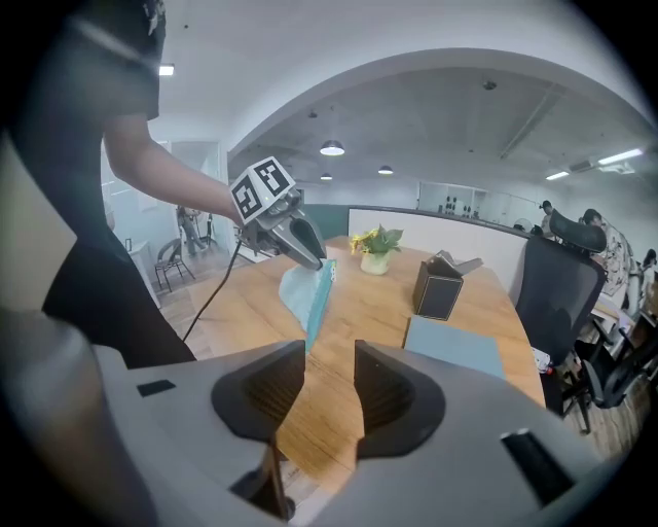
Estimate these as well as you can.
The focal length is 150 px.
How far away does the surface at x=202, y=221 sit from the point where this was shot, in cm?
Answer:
Looks like 328.0 cm.
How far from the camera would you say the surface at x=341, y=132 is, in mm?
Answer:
Depth: 3248 mm.
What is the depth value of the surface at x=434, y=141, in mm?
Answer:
About 3447 mm from the camera.
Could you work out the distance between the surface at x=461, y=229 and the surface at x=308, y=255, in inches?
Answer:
They're about 34.1 in apart.
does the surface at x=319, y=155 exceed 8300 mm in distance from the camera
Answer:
no
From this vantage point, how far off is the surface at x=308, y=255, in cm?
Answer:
The surface at x=308, y=255 sits about 25.6 cm away.
